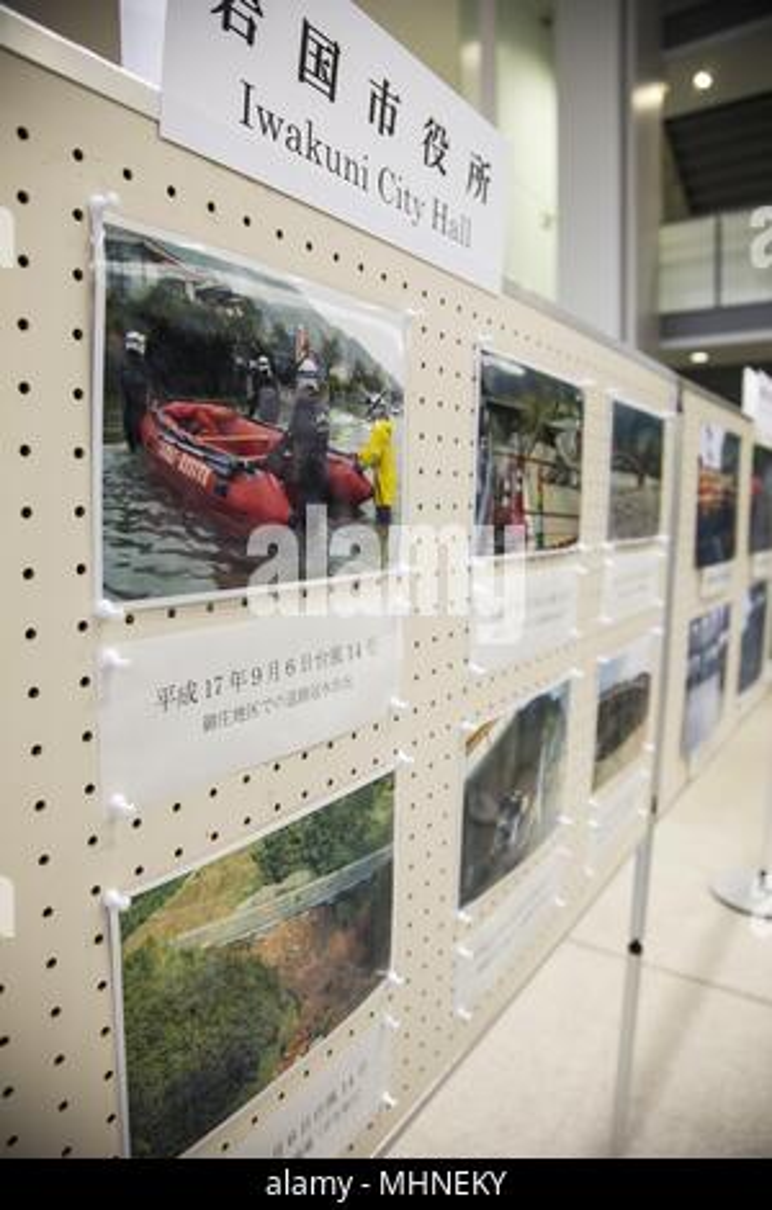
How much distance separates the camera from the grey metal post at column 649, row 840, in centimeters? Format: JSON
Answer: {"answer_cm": 189.8}
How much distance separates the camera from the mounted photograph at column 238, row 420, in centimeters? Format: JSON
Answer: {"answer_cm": 79.9}
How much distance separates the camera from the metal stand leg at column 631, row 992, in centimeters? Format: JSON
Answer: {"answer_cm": 194.9}
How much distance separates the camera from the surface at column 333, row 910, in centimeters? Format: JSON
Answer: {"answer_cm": 97.9}
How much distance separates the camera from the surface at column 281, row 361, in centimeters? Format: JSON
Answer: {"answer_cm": 83.2}
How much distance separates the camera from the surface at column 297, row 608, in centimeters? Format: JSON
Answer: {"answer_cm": 87.6}
